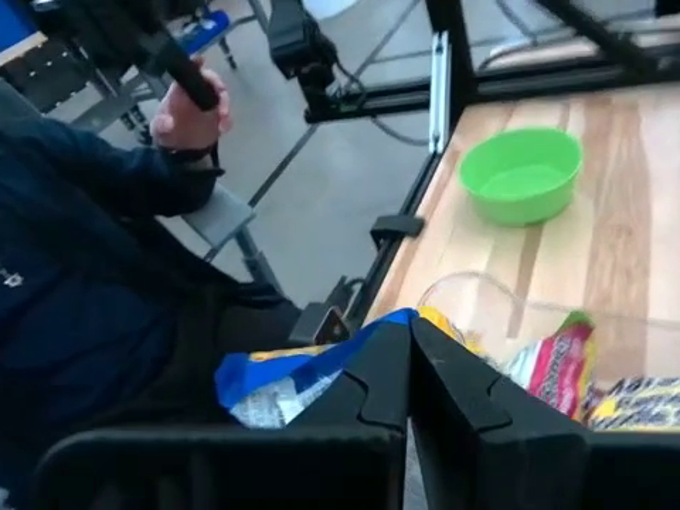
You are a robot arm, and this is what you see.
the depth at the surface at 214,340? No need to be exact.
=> Roughly 77 centimetres
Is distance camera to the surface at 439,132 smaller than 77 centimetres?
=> Yep
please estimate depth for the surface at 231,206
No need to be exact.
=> Roughly 83 centimetres
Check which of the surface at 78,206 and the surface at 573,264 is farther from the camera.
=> The surface at 78,206
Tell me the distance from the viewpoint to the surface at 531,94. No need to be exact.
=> Roughly 61 centimetres
